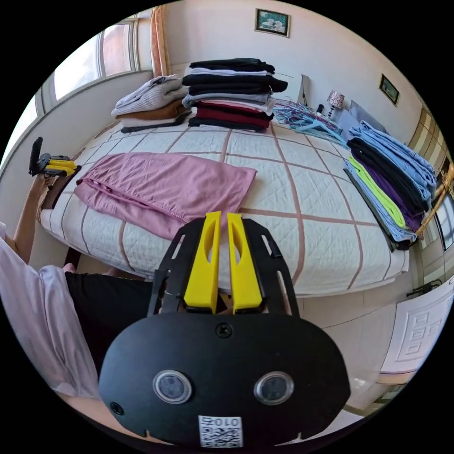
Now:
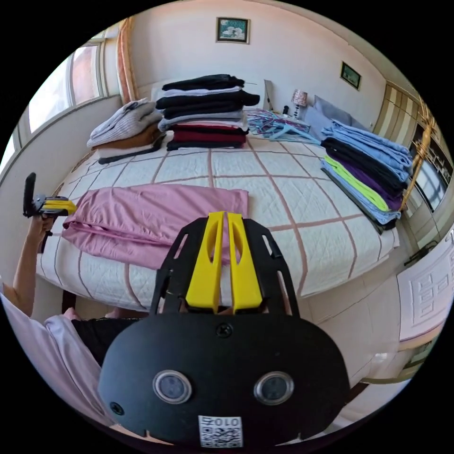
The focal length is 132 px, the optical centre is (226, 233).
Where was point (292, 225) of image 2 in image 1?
[297, 215]
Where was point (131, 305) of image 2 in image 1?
[122, 265]
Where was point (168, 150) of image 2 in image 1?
[189, 126]
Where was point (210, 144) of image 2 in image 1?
[231, 124]
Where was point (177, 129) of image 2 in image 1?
[200, 106]
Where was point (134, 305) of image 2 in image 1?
[124, 265]
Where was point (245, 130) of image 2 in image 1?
[269, 115]
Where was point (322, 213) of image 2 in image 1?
[334, 211]
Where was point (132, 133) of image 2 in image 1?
[156, 105]
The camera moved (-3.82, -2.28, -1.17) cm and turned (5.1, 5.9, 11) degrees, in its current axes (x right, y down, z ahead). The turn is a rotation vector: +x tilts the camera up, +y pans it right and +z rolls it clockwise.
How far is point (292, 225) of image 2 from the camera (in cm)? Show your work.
Match in image 1: (297, 215)
Lens distortion: too large to triangulate
Depth: about 29.2 cm
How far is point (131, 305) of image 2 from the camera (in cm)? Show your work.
Match in image 1: (122, 265)
Lens distortion: too large to triangulate
Depth: about 24.9 cm
